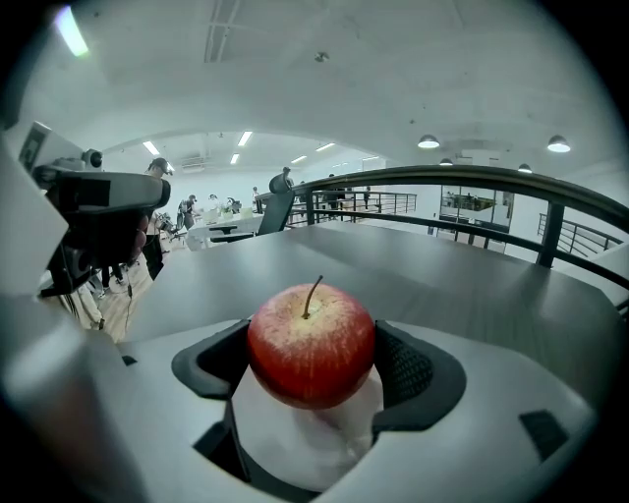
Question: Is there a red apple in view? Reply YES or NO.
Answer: YES

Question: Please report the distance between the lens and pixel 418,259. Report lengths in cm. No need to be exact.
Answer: 31

